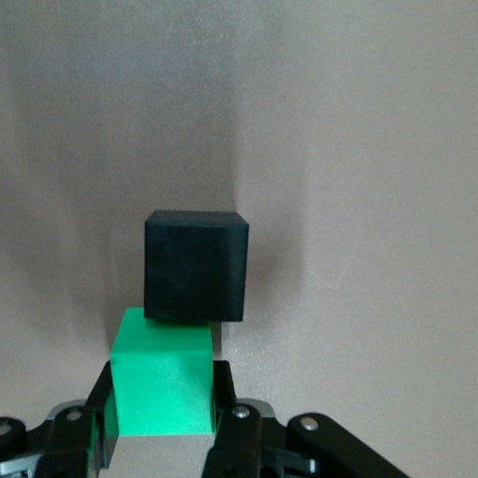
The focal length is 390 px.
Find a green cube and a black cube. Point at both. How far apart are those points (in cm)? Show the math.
Green cube: at (163, 386), depth ≈ 13.1 cm
Black cube: at (196, 265), depth ≈ 12.7 cm
Gap across the image ≈ 4.3 cm
Depth gap = 13.1 - 12.7 = 0.4 cm
Total distance = √(gap across the image² + depth gap²) = √(4.3² + 0.4²) = 4.3 cm
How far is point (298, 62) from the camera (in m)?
0.150
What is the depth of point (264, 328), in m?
0.170
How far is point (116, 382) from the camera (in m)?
0.130
